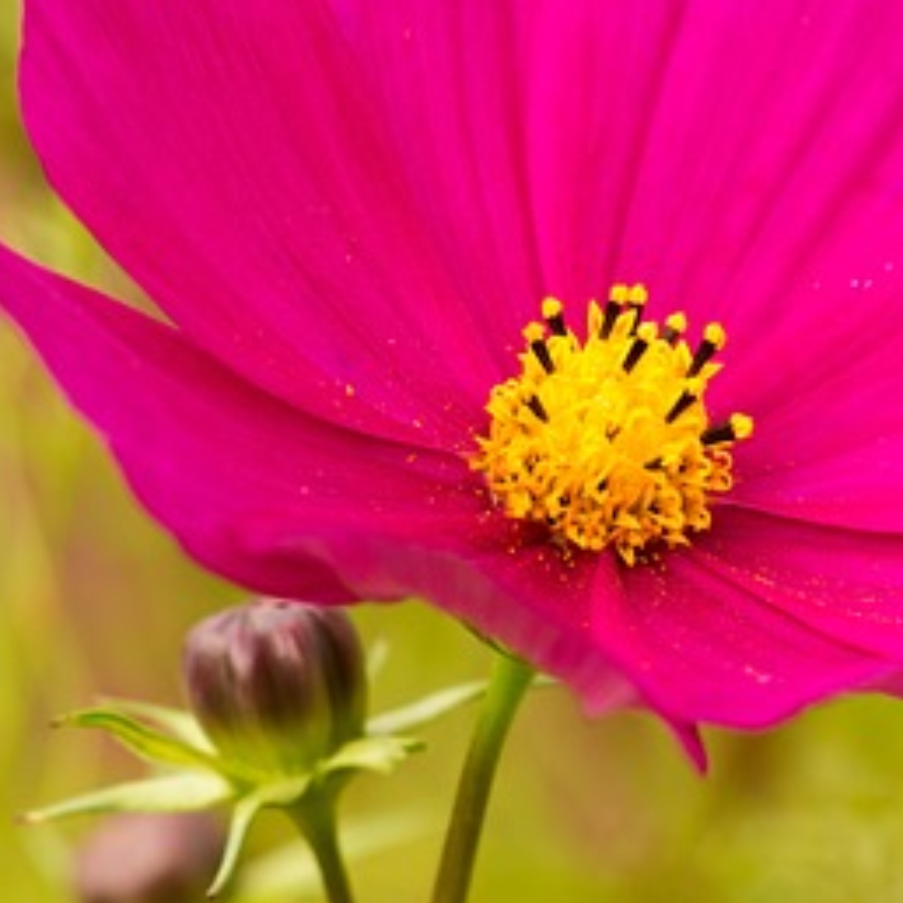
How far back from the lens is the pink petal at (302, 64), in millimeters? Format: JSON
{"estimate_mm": 224}
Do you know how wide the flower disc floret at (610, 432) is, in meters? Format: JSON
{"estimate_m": 0.012}
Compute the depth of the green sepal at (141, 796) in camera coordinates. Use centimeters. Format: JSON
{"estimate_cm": 20.7}
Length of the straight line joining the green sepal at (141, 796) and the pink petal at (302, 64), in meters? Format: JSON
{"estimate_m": 0.036}
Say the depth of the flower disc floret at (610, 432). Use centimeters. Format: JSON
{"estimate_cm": 23.6}
